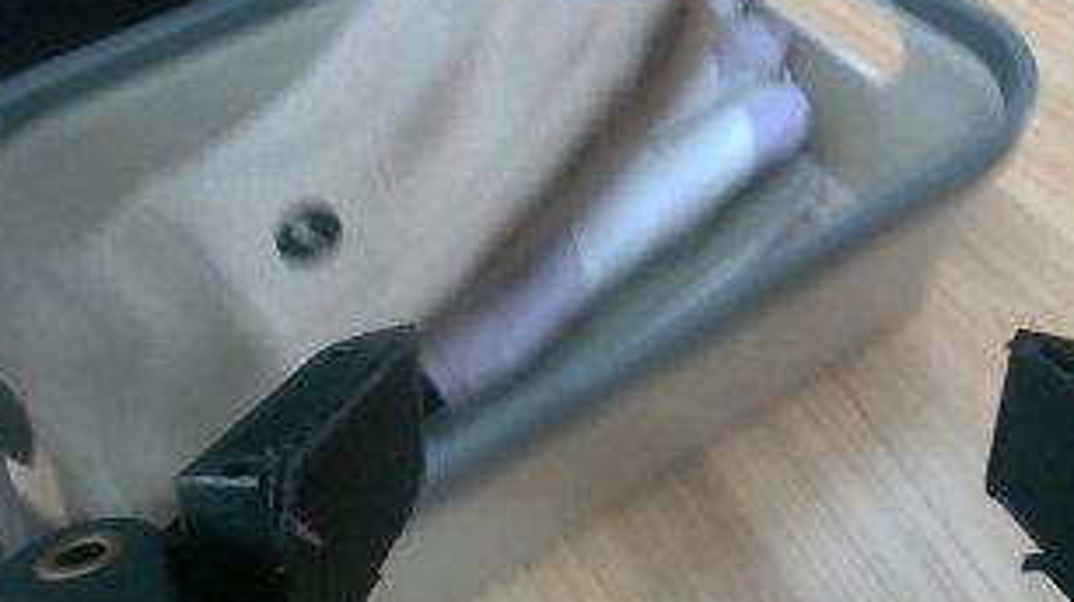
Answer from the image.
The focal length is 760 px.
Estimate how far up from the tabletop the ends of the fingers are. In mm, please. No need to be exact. I'd estimate 117 millimetres.
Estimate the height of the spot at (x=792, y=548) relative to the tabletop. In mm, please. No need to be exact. It's 0 millimetres up.
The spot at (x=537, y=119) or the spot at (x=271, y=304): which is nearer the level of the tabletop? It's the spot at (x=271, y=304).
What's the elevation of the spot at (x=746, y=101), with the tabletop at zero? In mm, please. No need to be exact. Its height is 63 millimetres.
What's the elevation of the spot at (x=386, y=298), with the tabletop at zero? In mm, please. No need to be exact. It's 64 millimetres up.
